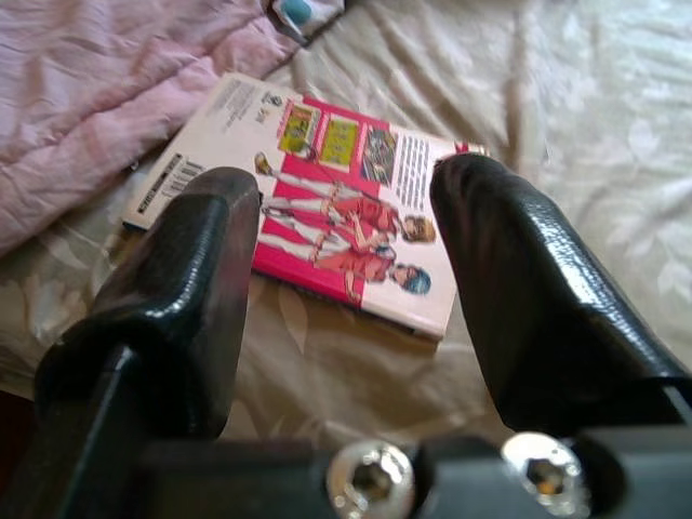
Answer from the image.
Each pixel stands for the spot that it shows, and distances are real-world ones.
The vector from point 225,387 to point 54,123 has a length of 11.3 inches.
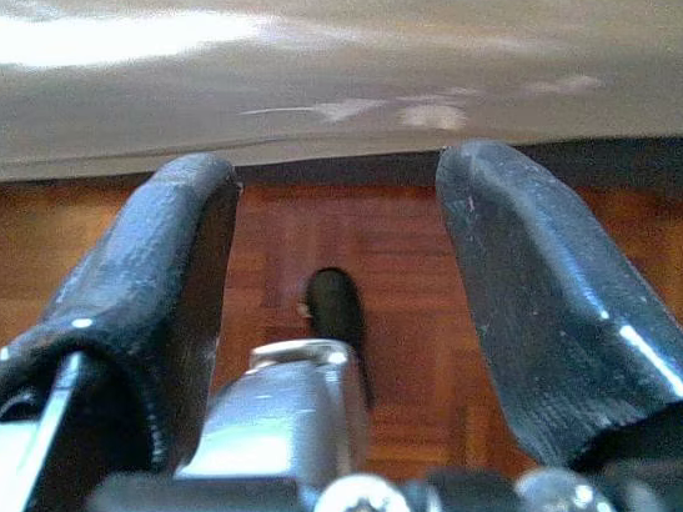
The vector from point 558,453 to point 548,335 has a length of 0.6 inches.
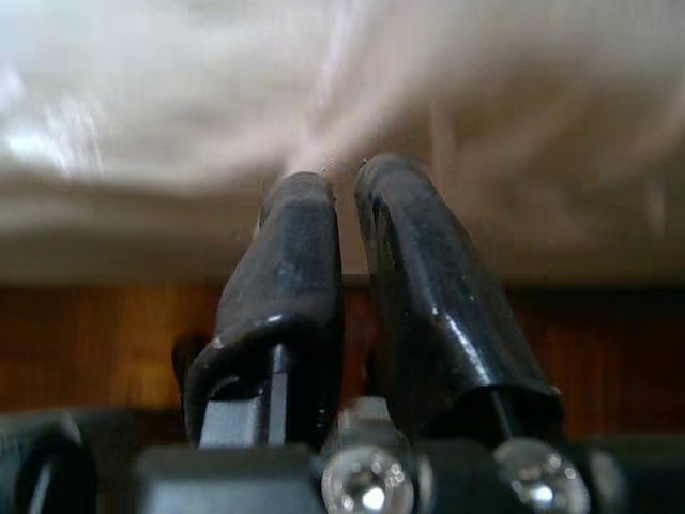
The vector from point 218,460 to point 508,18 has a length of 4.7 inches.
